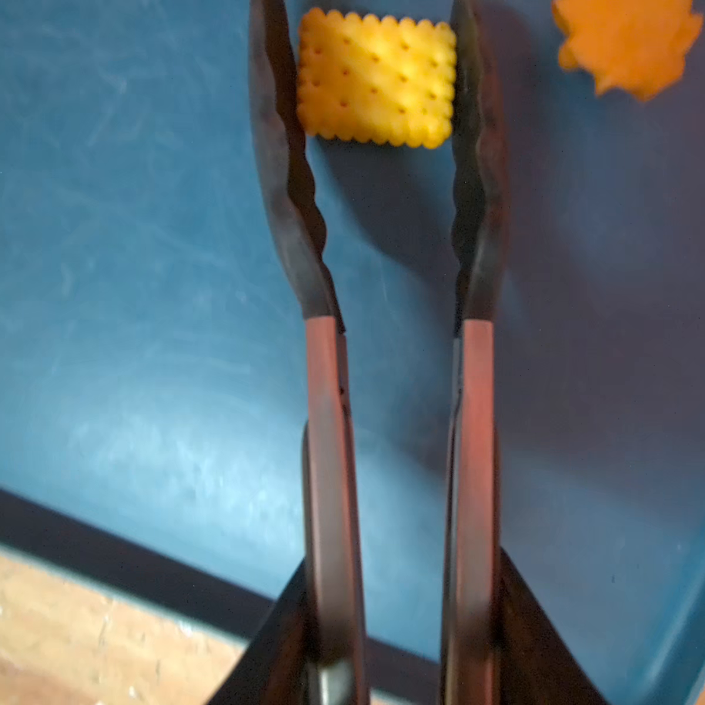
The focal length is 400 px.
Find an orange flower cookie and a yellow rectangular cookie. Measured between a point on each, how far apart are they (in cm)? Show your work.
Orange flower cookie: pixel (625, 42), depth ≈ 11.9 cm
Yellow rectangular cookie: pixel (377, 85), depth ≈ 11.2 cm
Gap across the image ≈ 7.6 cm
Depth gap = 11.9 − 11.2 = 0.7 cm
Distance = √(gap across the image² + depth gap²) = √(7.6² + 0.7²) = 7.6 cm
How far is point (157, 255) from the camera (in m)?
0.128
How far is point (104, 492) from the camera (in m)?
0.134
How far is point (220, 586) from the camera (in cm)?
13.9
